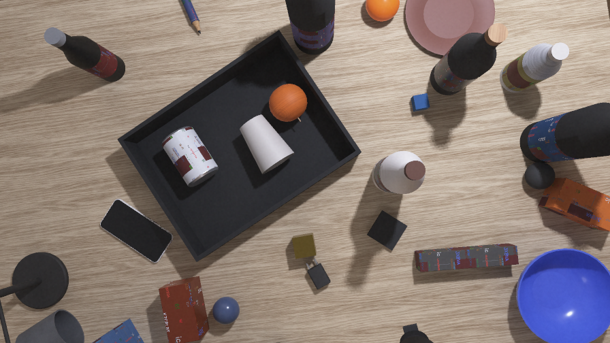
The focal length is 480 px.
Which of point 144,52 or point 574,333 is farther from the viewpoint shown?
point 144,52

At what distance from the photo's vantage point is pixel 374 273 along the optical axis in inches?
40.08

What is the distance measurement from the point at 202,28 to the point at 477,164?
668mm

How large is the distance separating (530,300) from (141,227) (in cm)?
84.1

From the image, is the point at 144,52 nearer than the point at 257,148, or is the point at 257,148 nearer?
the point at 257,148

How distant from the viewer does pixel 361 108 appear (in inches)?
40.56

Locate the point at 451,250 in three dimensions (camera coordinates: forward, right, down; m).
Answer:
(0.979, 0.302, 0.162)

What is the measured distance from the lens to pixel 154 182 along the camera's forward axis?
99.7 cm

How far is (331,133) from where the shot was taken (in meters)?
1.028

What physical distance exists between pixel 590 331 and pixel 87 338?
1048mm

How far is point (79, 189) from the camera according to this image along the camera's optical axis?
3.456 feet

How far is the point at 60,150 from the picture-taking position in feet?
3.471

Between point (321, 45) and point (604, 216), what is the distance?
65.5cm

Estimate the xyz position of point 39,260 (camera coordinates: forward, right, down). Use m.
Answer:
(1.038, -0.580, 0.195)

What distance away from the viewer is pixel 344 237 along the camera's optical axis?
102.3 centimetres

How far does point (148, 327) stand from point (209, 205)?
29.9 centimetres

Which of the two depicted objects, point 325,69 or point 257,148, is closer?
point 257,148

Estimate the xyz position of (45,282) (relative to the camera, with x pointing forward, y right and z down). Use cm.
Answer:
(103.6, -56.4, 24.1)

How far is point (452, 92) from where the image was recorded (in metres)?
0.988

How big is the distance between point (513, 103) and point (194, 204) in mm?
720

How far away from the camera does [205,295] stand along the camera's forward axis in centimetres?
103.3
